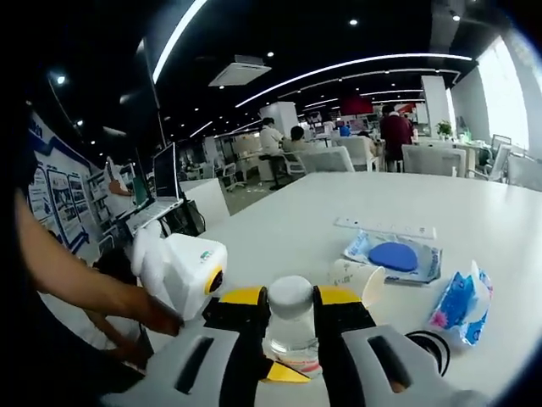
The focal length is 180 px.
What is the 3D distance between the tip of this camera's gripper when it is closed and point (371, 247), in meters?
0.30

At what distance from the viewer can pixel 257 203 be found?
85.9 cm

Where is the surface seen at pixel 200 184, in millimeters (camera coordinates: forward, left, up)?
(1977, 1047, 276)

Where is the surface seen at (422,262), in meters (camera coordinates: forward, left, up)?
(0.277, -0.273, -0.111)

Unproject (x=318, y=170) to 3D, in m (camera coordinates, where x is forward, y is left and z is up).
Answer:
(1.235, -0.215, 0.262)

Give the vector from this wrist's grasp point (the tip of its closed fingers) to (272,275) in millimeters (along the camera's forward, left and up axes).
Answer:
(264, 46, -100)

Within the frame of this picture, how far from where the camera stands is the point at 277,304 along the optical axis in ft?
0.30

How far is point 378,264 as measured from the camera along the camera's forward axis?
0.32 m

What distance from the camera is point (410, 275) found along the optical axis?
0.27 m

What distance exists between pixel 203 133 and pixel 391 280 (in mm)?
6264

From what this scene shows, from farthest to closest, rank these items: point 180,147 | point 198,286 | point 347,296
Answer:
point 180,147 → point 198,286 → point 347,296

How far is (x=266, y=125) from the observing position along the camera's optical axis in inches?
144.51

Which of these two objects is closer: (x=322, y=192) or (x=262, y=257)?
(x=262, y=257)

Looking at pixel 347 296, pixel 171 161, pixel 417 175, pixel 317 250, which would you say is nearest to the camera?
pixel 347 296

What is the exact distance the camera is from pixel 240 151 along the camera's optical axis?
16.522 ft

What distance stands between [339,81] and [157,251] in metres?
5.85

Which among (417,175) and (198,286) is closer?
(198,286)

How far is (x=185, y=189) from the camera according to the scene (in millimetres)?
1971

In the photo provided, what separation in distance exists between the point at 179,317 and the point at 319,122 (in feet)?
12.54

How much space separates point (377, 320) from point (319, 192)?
660mm

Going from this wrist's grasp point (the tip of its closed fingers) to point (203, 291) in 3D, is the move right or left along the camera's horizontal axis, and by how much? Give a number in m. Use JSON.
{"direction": "left", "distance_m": 0.074}

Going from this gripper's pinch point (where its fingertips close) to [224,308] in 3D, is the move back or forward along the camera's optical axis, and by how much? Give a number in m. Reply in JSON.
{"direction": "back", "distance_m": 0.055}

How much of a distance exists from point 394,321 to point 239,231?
0.55 meters

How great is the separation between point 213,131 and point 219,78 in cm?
289.3

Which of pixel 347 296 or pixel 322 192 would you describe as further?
pixel 322 192

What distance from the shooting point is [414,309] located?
0.21m

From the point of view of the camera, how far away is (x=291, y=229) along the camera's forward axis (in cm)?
56.7
